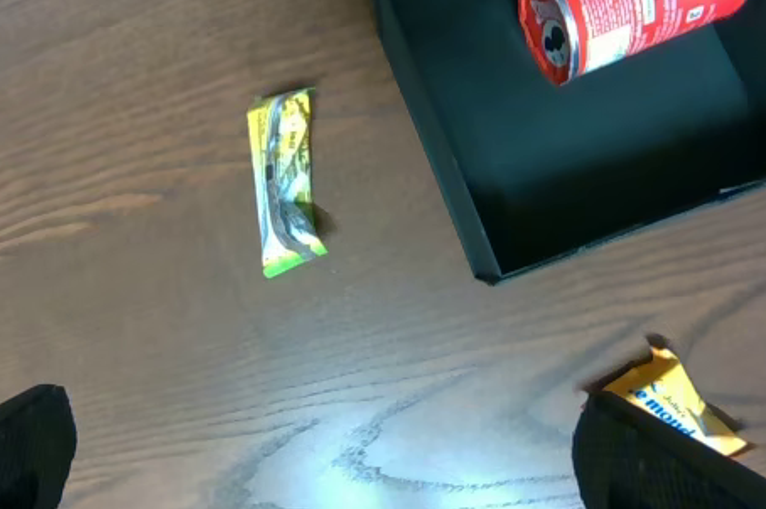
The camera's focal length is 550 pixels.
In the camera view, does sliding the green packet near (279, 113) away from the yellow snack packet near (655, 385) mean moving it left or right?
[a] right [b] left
[b] left
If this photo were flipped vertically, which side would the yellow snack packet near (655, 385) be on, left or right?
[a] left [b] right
[b] right
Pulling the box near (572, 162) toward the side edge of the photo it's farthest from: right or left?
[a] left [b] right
[a] left
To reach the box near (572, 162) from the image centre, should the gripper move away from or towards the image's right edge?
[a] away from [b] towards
[b] towards
